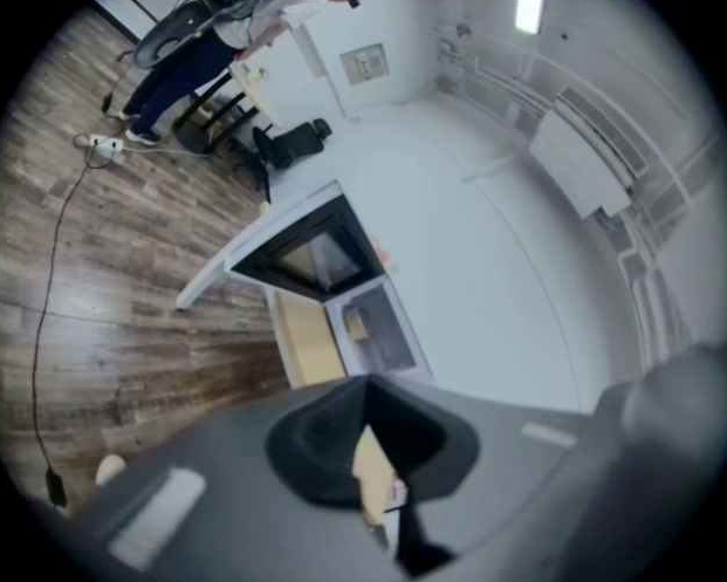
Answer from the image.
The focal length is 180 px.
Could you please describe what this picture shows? A fisheye view from a gripper shows a white microwave with its door open against a white wall, with a wooden-looking floor, black chairs and a partly visible person in dark trousers nearby.
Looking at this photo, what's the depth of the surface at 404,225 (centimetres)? ~141.6 centimetres.
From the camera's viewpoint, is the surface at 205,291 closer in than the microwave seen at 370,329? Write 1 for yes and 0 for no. 0
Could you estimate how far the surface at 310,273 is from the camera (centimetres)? ~39.8 centimetres.
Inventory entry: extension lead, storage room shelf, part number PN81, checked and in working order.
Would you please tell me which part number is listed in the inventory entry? Part number PN81.
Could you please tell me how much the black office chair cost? I'm afraid the photo can't tell me its price.
